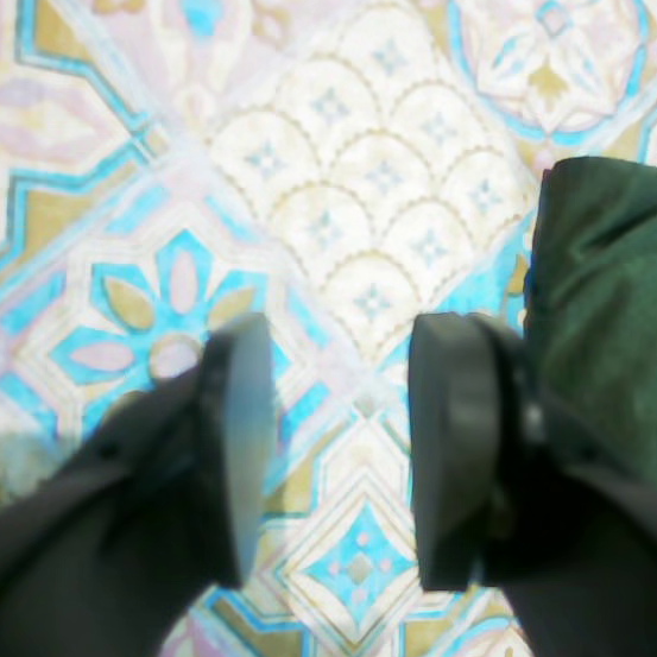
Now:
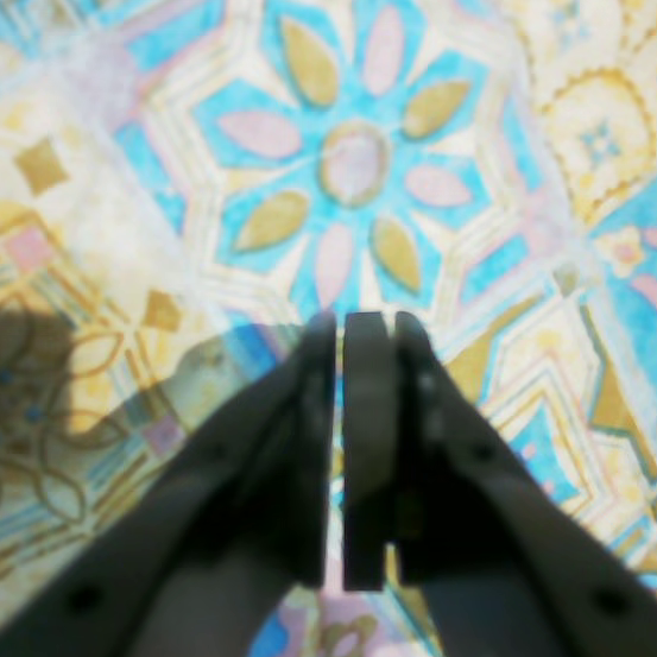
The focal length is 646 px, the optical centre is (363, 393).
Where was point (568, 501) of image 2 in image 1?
[406, 573]
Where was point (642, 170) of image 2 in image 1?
[410, 314]
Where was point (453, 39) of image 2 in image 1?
[234, 263]
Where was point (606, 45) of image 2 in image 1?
[358, 236]
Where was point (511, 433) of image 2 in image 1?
[347, 527]
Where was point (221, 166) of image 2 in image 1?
[77, 385]
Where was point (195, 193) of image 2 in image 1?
[62, 406]
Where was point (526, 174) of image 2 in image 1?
[315, 338]
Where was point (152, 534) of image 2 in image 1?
on the gripper
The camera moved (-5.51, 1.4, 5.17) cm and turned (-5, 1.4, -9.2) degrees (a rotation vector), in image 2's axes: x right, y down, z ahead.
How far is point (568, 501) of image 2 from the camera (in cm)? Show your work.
In image 1: (406, 573)
Lens distortion: small
With the camera's turn undone = (406, 573) rotated by (5, -1.4, 9.2) degrees = (365, 517)
Disparity in x = 365 - 568 = -203 px
Pixels from centre = 365 - 363 = 2 px
Depth = (focal length * move right - pixels from centre * move ahead) / disparity = (646 * (-5.51) - 2 * 5.17) / (-203) = (-3559.46 - 10.34) / (-203) = -3569.8 / (-203) = 17.6 cm
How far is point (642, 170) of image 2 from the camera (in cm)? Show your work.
In image 1: (410, 314)
Lens distortion: small
With the camera's turn undone = (410, 314) rotated by (5, -1.4, 9.2) degrees = (411, 264)
Disparity in x = 411 - 642 = -231 px
Pixels from centre = 411 - 363 = 48 px
Depth = (focal length * move right - pixels from centre * move ahead) / disparity = (646 * (-5.51) - 48 * 5.17) / (-231) = (-3559.46 - 248.16) / (-231) = -3807.62 / (-231) = 16.5 cm
